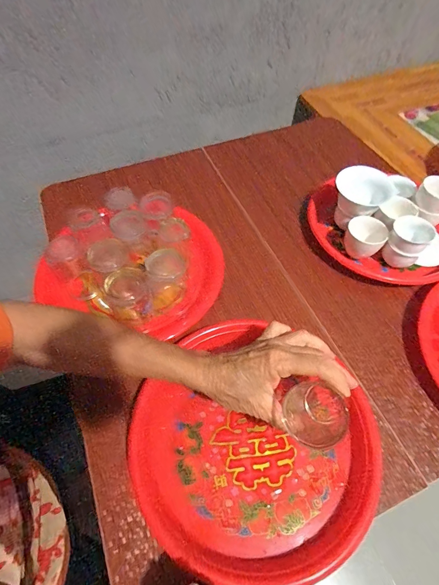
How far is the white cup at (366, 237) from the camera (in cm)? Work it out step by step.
Edges: (343, 237), (388, 237)
Real span ≈ 6.7 cm
Span in the image = 388 - 343 = 45 px
Focal length ≈ 320 px
Depth = focal length × real span / span in the image = 320 × 6.7 / 45 = 47.6 cm
